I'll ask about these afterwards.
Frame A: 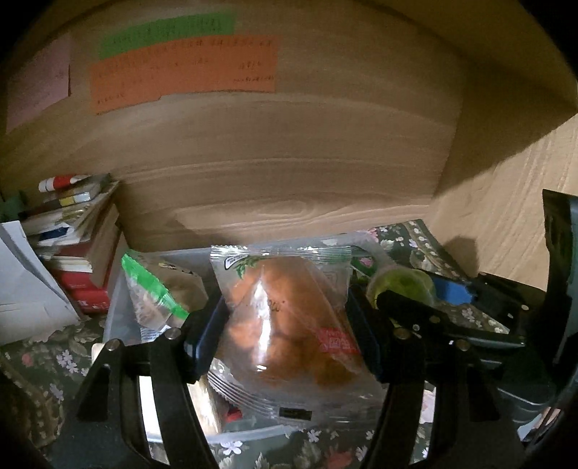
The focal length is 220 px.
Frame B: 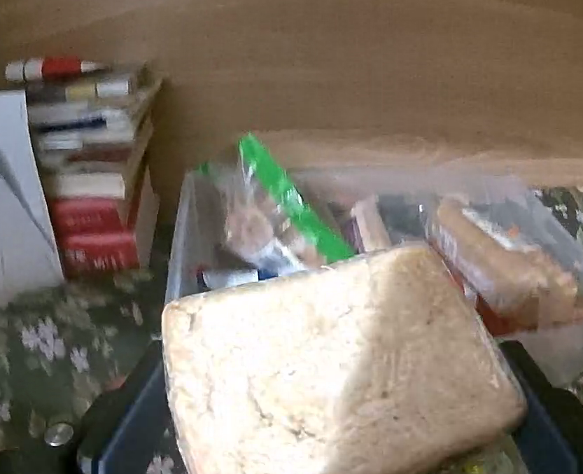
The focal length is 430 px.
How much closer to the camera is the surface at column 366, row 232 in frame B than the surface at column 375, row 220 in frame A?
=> 4.5 inches
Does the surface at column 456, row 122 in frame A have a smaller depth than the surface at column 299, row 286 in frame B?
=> no
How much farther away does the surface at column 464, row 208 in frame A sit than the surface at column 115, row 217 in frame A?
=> approx. 3.4 inches
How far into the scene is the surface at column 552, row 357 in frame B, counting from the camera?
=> approx. 7.8 inches
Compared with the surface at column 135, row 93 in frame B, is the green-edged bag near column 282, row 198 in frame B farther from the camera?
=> no
